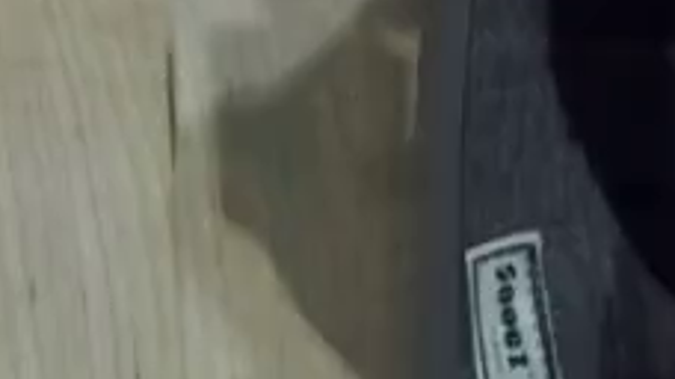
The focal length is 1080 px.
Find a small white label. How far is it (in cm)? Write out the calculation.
Pixel: (516, 359)
Opposite edges: (474, 332), (547, 320)
Span in pixels = √((547 − 474)² + (332 − 320)²) = 74 px
Actual span ≈ 1.5 cm
Distance = focal length × actual span ÷ span in pixels = 1080 × 1.5 ÷ 74 = 21.9 cm
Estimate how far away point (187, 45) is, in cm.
27.0
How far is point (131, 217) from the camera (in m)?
0.256
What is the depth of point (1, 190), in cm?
25.0
